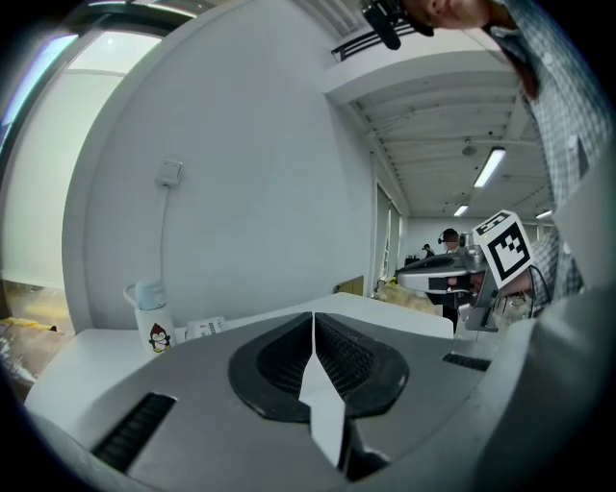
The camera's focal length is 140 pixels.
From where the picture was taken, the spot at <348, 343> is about 71 mm away.
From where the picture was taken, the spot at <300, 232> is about 824 mm away.
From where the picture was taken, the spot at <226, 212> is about 526 mm away.
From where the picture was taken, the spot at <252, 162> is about 585 mm away.
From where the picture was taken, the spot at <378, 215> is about 2369 mm away.
